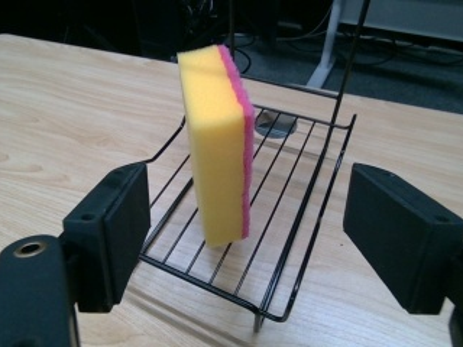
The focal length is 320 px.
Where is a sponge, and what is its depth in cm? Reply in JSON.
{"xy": [219, 110], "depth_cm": 14.4}
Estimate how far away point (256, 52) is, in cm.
178.5
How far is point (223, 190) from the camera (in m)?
0.176
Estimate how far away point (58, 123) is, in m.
0.382
